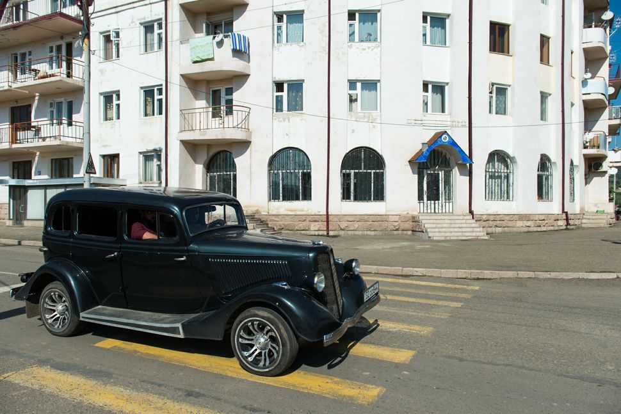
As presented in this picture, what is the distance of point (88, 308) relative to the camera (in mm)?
5480

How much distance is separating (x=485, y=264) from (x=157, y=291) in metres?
8.97

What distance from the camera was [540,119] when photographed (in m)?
22.6

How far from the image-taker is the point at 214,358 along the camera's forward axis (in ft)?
16.2

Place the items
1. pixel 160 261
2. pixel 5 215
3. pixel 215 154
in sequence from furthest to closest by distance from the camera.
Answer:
pixel 5 215 → pixel 215 154 → pixel 160 261

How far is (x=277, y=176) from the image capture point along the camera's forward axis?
21.6 meters

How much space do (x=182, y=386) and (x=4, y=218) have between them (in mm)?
30107

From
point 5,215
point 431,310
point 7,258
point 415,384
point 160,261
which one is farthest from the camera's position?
point 5,215

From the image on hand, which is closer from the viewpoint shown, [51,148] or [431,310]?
[431,310]

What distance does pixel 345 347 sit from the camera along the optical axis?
5309mm

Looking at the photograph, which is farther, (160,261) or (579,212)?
(579,212)

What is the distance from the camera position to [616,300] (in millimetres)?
7984

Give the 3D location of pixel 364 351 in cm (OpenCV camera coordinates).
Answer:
(61, 164, 516)

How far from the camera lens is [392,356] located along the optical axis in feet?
16.3

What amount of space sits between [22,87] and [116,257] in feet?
85.7

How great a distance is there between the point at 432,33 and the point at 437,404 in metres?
20.6

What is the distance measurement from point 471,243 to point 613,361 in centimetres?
1262

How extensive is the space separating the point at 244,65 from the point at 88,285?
1760 cm

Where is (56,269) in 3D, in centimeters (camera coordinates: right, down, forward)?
(-314, 78, 562)

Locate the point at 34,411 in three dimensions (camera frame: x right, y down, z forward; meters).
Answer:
(-2.26, 1.68, 3.72)

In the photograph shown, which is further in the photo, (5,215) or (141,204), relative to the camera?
(5,215)

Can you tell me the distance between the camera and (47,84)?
25219 millimetres

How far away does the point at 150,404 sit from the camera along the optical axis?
3850mm
